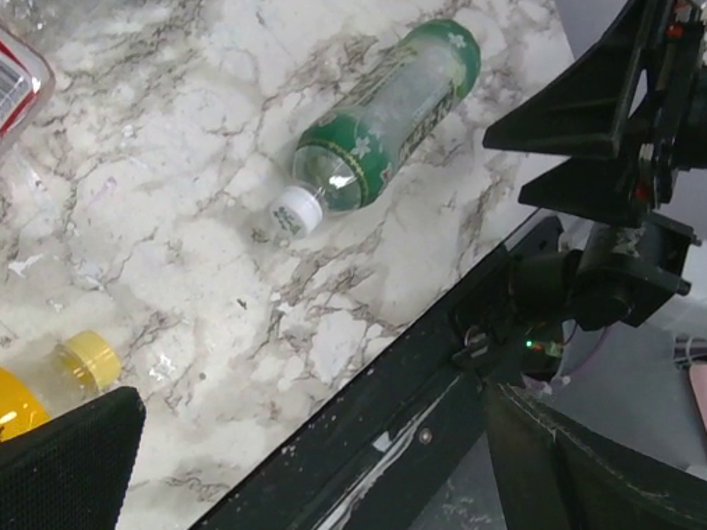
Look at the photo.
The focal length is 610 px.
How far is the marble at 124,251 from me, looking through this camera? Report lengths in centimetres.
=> It's 34.3 centimetres away.
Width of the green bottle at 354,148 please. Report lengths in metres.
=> 0.057 metres
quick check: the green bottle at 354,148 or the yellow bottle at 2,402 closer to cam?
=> That would be the yellow bottle.
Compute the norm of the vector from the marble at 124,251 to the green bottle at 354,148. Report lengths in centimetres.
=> Around 15.1 centimetres.
